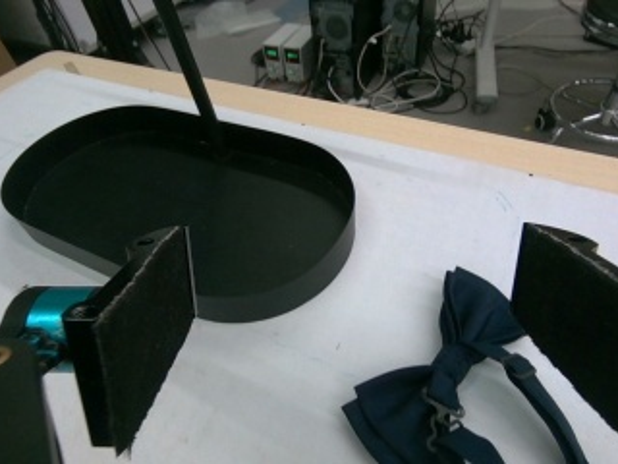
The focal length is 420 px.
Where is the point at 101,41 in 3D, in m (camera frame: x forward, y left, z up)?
(1.324, 0.660, 0.605)

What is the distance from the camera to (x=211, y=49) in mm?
2006

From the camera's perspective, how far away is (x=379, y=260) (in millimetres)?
282

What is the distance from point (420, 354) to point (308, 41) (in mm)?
1637

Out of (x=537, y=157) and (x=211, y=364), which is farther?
(x=537, y=157)

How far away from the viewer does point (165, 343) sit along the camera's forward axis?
79 mm

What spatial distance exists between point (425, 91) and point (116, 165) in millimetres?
1439

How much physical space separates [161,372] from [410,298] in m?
0.204

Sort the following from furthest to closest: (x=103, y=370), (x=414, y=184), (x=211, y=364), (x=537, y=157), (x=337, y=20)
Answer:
(x=337, y=20)
(x=537, y=157)
(x=414, y=184)
(x=211, y=364)
(x=103, y=370)

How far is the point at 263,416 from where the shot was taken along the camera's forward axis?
220mm

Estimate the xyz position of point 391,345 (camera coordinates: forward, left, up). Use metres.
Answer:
(0.240, -0.047, -0.065)

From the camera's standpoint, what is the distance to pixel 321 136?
15.15 inches

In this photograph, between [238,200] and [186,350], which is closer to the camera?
[186,350]

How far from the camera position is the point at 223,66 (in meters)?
1.872

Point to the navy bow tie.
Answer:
[450, 385]

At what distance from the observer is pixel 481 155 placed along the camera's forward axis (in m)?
0.374

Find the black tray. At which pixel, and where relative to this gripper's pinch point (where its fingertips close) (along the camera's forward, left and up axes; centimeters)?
[190,194], offset (23.4, 10.7, 3.7)

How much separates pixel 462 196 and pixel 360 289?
11.3cm

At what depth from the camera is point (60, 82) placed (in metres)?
0.517
